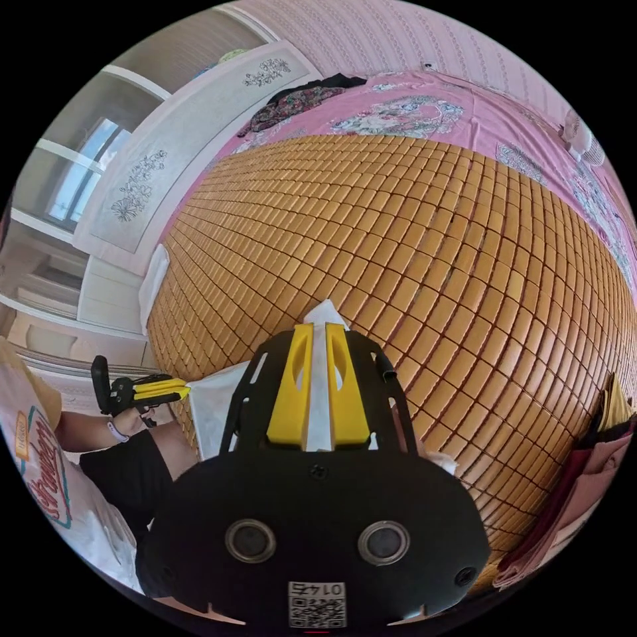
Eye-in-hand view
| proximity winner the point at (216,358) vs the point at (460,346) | The point at (460,346). |
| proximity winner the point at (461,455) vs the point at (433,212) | The point at (461,455). |
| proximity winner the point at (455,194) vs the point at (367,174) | The point at (455,194). |
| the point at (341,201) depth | 24.8 cm. |
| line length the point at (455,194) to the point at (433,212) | 5.2 cm. |
